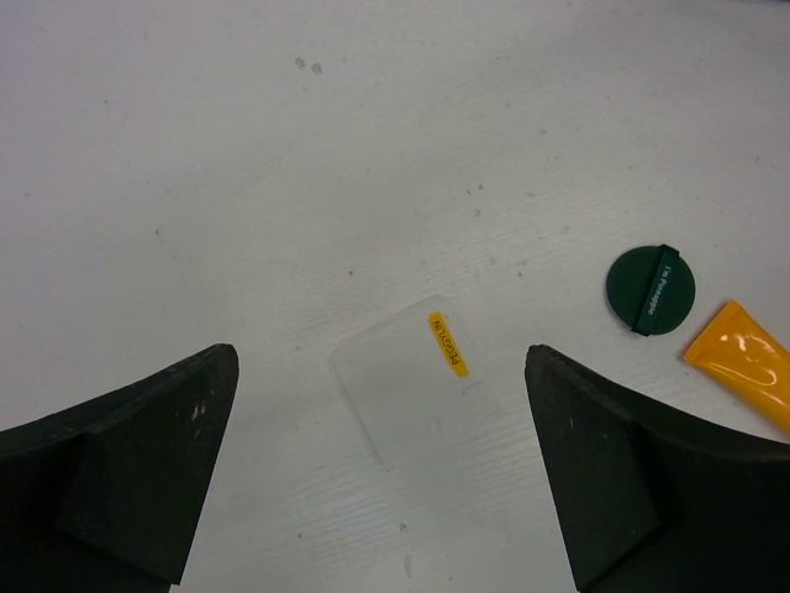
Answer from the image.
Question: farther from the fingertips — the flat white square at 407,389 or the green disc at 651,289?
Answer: green disc

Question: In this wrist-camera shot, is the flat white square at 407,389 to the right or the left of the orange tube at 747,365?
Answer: left

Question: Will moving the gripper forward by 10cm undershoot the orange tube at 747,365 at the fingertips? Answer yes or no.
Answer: No.

